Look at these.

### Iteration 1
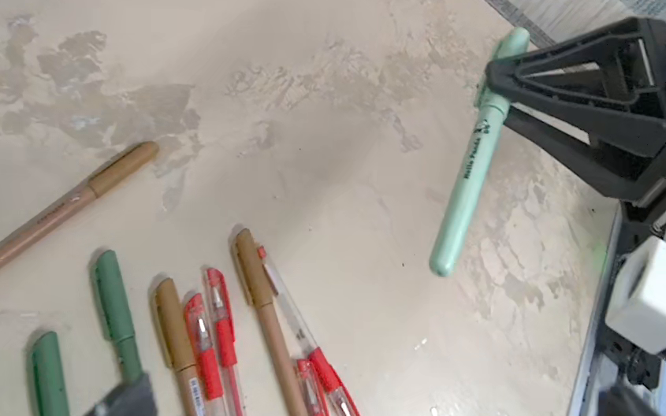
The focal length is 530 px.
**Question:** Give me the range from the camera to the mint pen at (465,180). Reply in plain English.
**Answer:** The mint pen at (465,180) is at a depth of 234 millimeters.

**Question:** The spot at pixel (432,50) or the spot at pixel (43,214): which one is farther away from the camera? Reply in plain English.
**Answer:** Between the spot at pixel (43,214) and the spot at pixel (432,50), the one that lies farther from the camera is the spot at pixel (432,50).


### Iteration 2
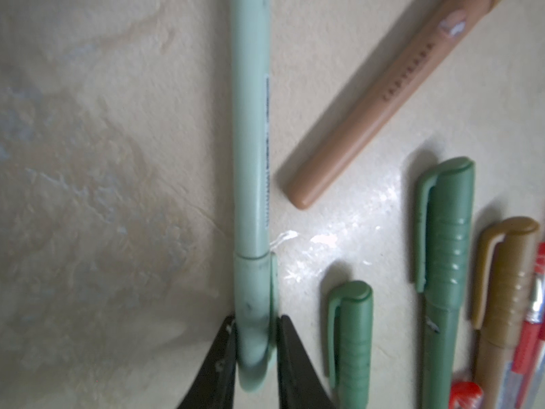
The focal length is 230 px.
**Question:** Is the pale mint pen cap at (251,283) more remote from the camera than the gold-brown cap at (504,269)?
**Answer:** no


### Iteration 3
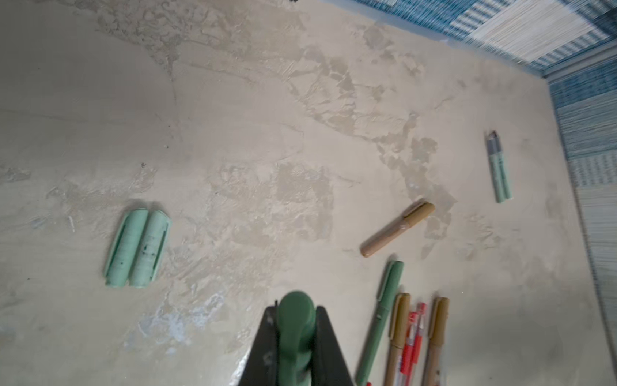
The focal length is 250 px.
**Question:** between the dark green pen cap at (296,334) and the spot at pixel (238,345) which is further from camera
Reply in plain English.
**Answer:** Between the dark green pen cap at (296,334) and the spot at pixel (238,345), the object deeper in the scene is the spot at pixel (238,345).

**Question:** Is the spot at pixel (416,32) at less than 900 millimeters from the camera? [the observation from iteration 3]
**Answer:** yes

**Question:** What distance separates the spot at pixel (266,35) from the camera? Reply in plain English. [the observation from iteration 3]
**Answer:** The depth of the spot at pixel (266,35) is 283 millimeters.

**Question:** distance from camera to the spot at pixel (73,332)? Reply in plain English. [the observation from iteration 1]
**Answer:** Measured from the camera, the spot at pixel (73,332) is 377 millimeters away.

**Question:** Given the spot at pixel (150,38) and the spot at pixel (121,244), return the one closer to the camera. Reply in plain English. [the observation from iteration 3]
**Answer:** Out of the spot at pixel (150,38) and the spot at pixel (121,244), closest to the camera is the spot at pixel (121,244).

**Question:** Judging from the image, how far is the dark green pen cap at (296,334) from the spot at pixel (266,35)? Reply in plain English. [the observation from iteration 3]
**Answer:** The Euclidean distance from the dark green pen cap at (296,334) to the spot at pixel (266,35) measures 302 millimeters.

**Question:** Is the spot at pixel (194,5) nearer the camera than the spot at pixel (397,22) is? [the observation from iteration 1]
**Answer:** yes

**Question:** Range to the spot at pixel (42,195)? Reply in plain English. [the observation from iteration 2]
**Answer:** The range from the camera to the spot at pixel (42,195) is 63 millimeters.

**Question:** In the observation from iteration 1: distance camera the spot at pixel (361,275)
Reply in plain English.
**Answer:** From the look of it, the spot at pixel (361,275) is 473 millimeters from the camera.

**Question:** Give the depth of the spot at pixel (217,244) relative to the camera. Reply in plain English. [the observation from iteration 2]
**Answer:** The spot at pixel (217,244) lies at roughly 78 millimeters from the camera.

